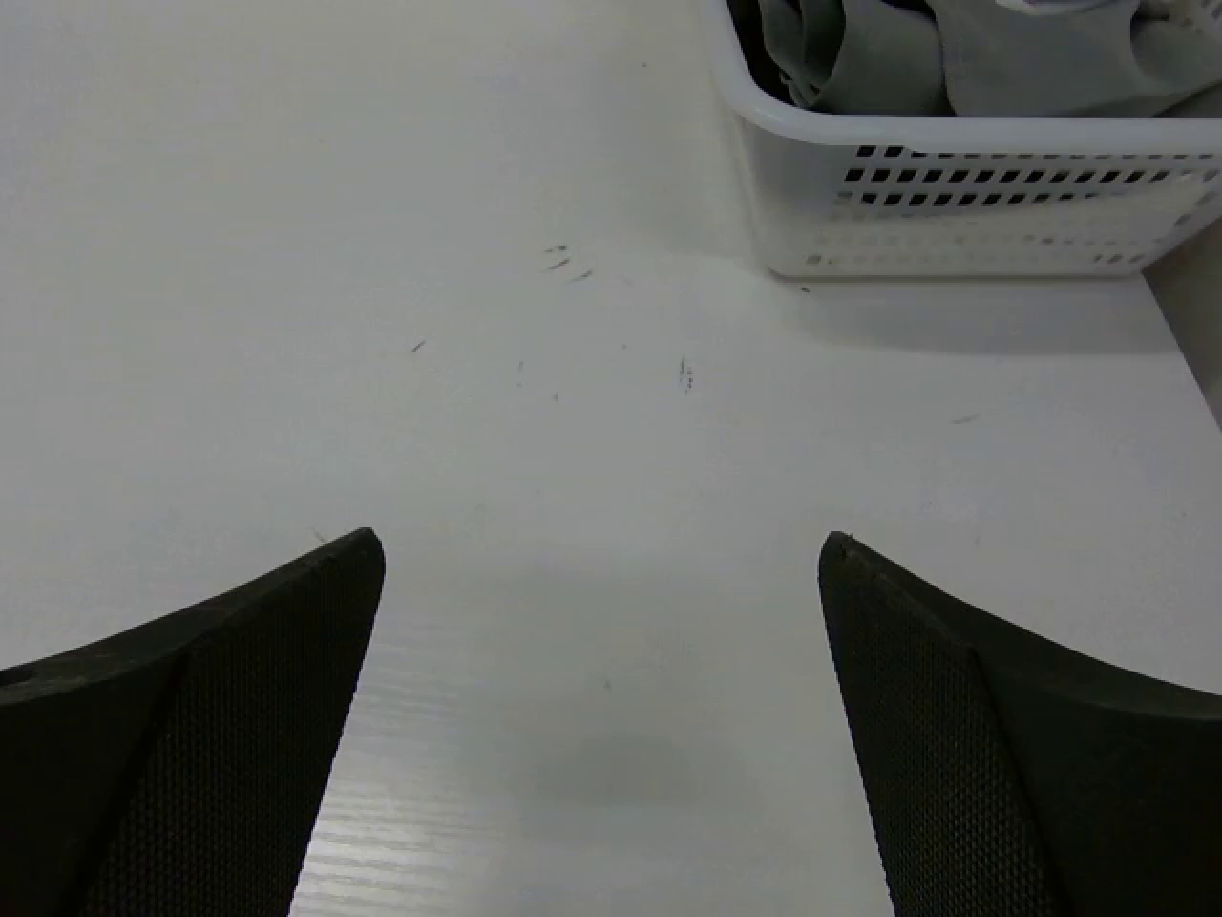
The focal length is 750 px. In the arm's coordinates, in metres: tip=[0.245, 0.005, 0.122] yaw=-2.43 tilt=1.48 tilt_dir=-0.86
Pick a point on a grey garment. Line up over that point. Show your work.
Grey garment: pixel (863, 56)
Where the gripper would land: (604, 713)
Error right in the picture ≈ 0.087 m
Error up in the picture ≈ 0.193 m
Picture right, in the arm's axes = (cos(yaw), sin(yaw)) = (cos(-2.43), sin(-2.43)) = (-0.757, -0.653)
Picture up, in the arm's axes = (-sin(yaw), cos(yaw)) = (0.653, -0.757)
Move = error right × picture right + error up × picture up = 0.087 × (-0.757, -0.653) + 0.193 × (0.653, -0.757) = (0.060, -0.203) m
New position = tip + move = (0.245, 0.005) + (0.060, -0.203) = (0.305, -0.198) m
Distance to move = √(0.060² + (-0.203)²) = 0.212 m
Already lined up (within 0.02 m)? 0.212 ≥ 0.02, so no
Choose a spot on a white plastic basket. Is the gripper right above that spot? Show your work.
White plastic basket: pixel (860, 195)
Where the gripper would land: (604, 713)
Error right in the picture ≈ 0.098 m
Error up in the picture ≈ 0.185 m
Picture right, in the arm's axes = (cos(yaw), sin(yaw)) = (cos(-2.43), sin(-2.43)) = (-0.757, -0.653)
Picture up, in the arm's axes = (-sin(yaw), cos(yaw)) = (0.653, -0.757)
Move = error right × picture right + error up × picture up = 0.098 × (-0.757, -0.653) + 0.185 × (0.653, -0.757) = (0.047, -0.204) m
New position = tip + move = (0.245, 0.005) + (0.047, -0.204) = (0.292, -0.199) m
Distance to move = √(0.047² + (-0.204)²) = 0.209 m
Lined up (within 0.02 m)? 0.209 ≥ 0.02, so no
